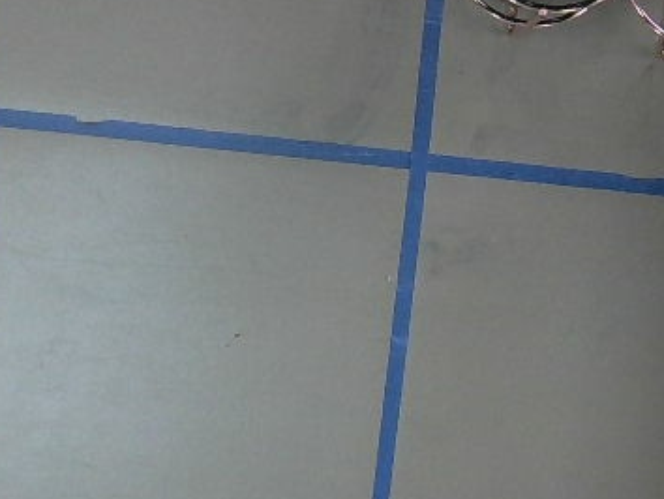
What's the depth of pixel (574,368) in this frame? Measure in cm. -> About 49.2 cm.
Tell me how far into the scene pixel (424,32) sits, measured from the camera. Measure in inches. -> It's 18.6 in away.
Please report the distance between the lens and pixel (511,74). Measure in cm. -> Depth: 47.1 cm.
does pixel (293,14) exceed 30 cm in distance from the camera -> yes
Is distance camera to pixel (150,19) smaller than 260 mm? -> no
